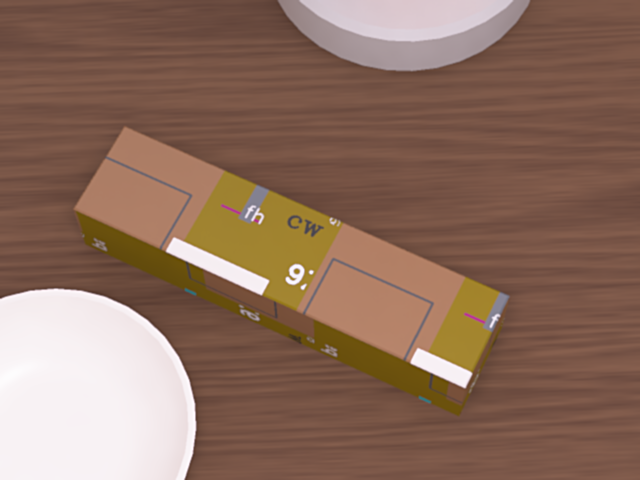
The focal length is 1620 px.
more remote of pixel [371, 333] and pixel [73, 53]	Pixel [73, 53].
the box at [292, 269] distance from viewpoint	70cm.
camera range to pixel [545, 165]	77cm.
